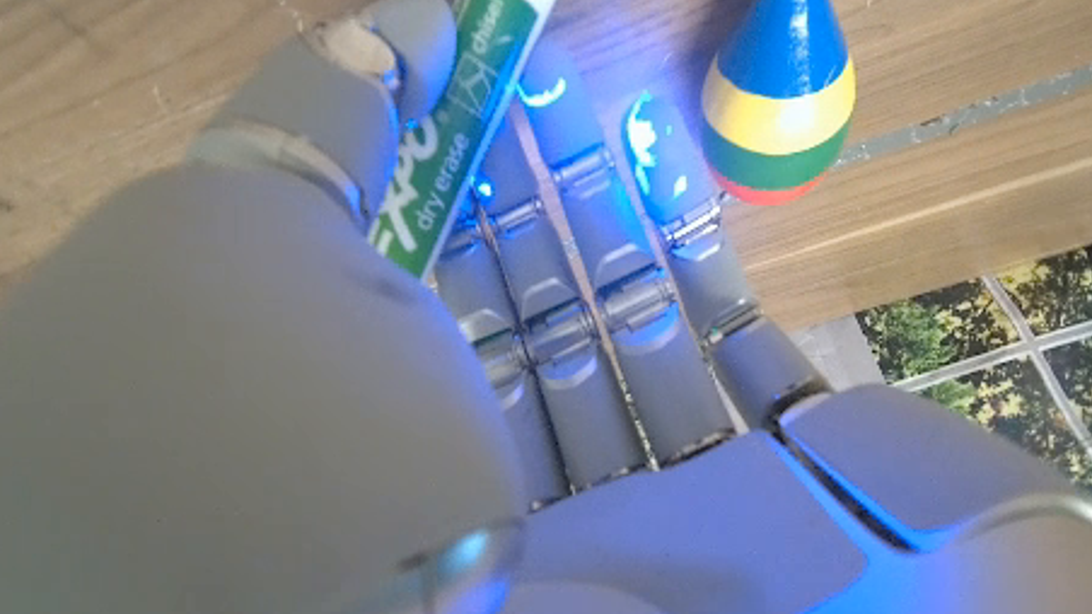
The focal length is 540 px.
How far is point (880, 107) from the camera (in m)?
0.27
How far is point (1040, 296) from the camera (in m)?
0.49
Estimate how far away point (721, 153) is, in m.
0.20
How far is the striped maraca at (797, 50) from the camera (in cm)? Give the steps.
True size: about 4.2 cm
Edge pixels: (718, 50), (846, 50)
Apparent size = 846 - 718 = 128 px
Distance = focal length * true size / apparent size = 540 * 4.2 / 128 = 17.7 cm
